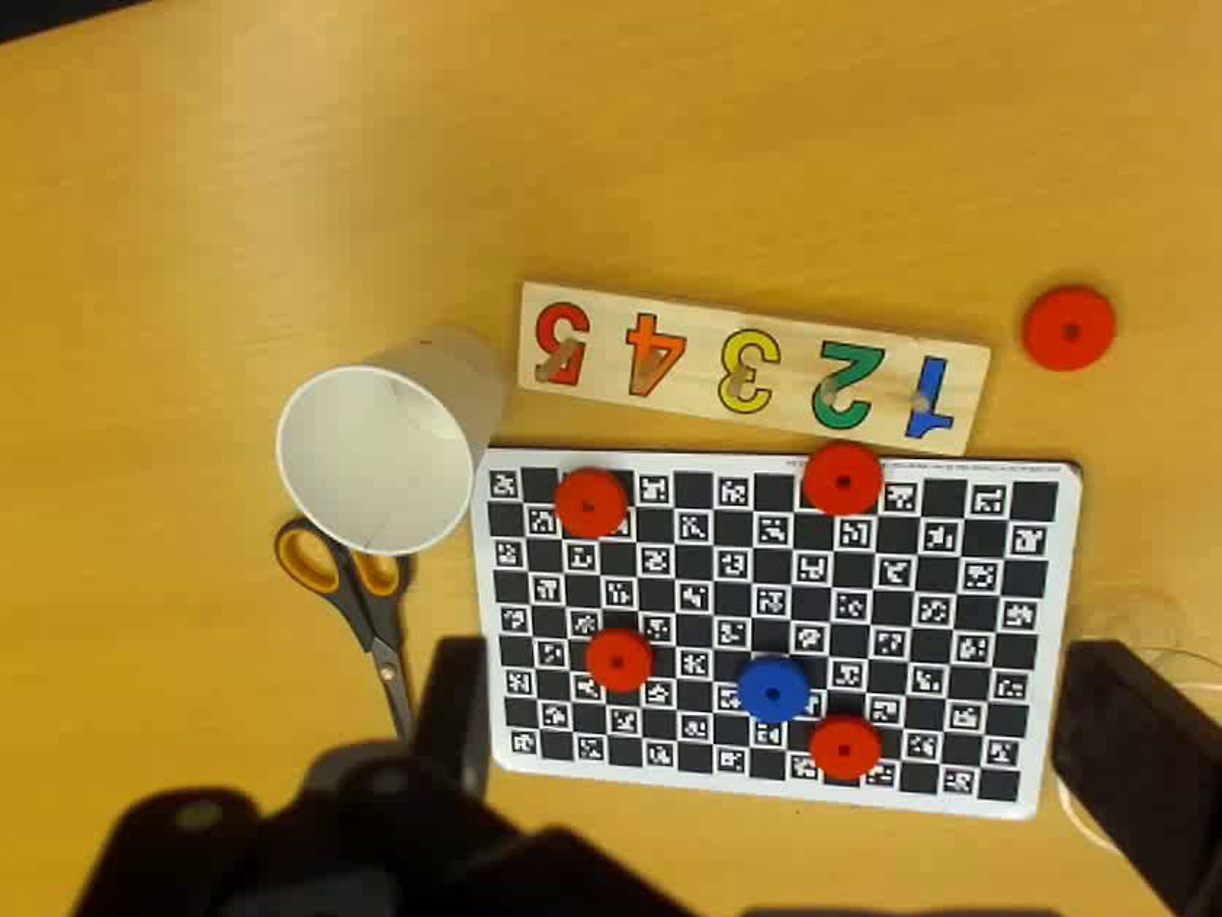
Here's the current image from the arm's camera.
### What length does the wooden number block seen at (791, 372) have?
~21.6 cm

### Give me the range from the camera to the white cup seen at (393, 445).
~52.5 cm

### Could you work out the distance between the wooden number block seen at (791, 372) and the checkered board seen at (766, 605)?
~12.6 cm

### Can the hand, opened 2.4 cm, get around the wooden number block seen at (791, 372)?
No

